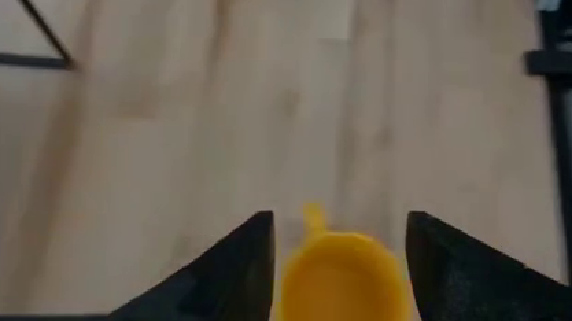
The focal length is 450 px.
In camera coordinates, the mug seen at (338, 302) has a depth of 32.6 cm.
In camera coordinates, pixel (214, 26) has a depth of 45.7 cm.
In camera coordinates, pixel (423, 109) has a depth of 42.5 cm.
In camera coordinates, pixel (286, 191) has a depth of 40.1 cm.
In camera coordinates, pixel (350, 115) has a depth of 42.3 cm.
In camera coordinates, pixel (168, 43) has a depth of 45.2 cm.
